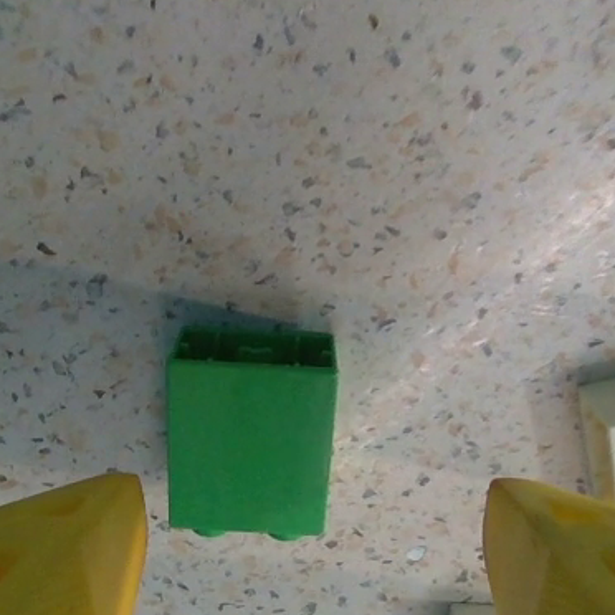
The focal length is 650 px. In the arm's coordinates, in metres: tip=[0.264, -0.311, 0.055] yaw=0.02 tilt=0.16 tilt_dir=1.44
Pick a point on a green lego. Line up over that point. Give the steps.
Green lego: at (252, 433)
Where the gripper would land: (310, 412)
Offset right in the picture ≈ -0.011 m
Offset up in the picture ≈ -0.005 m
Picture right, in the arm's axes = (cos(yaw), sin(yaw)) = (cos(0.02), sin(0.02)) = (1.000, 0.020)
Picture up, in the arm's axes = (-sin(yaw), cos(yaw)) = (-0.020, 1.000)
Move = offset right × picture right + offset up × picture up = -0.011 × (1.000, 0.020) + (-0.005) × (-0.020, 1.000) = (-0.011, -0.005) m
Goal = tip + move = (0.264, -0.311) + (-0.011, -0.005) = (0.253, -0.316) m
Distance to move = √((-0.011)² + (-0.005)²) = 0.012 m
Already lined up (within 0.02 m)? 0.012 < 0.02, so yes
